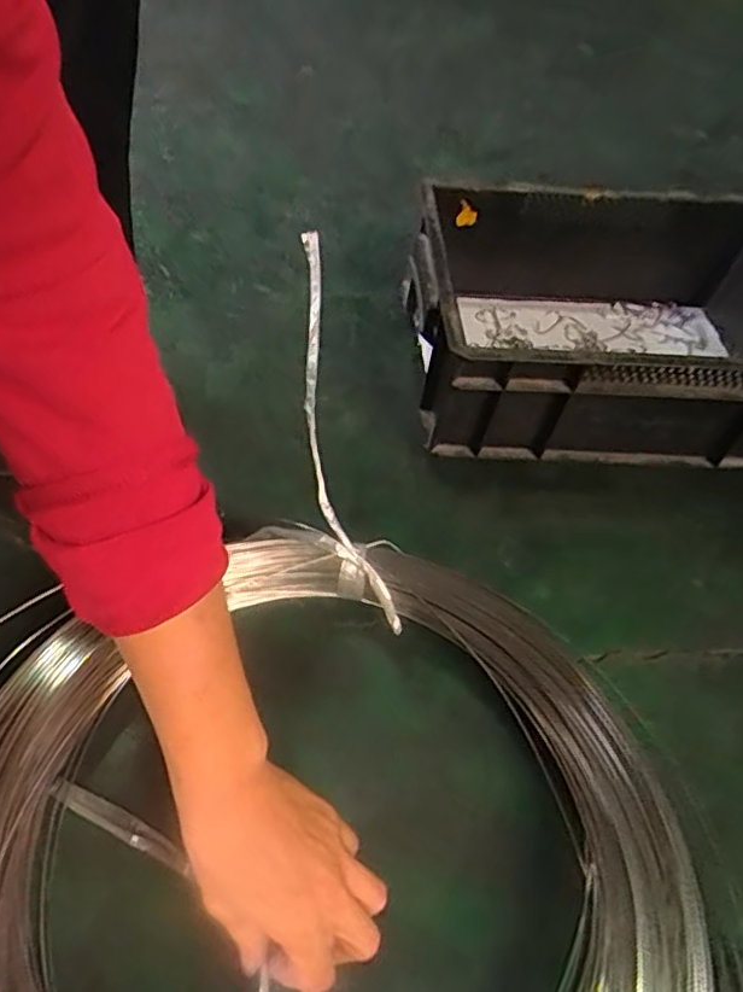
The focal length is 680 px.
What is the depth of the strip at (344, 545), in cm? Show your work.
Opposite edges: (301, 234), (399, 634)
True size ≈ 26.8 cm
Size in pixels = sqrt((399 - 301)^2 + (634 - 234)^2) = 412 px
Distance from the camera = focal length * true size / size in pixels = 680 * 26.8 / 412 = 44.2 cm
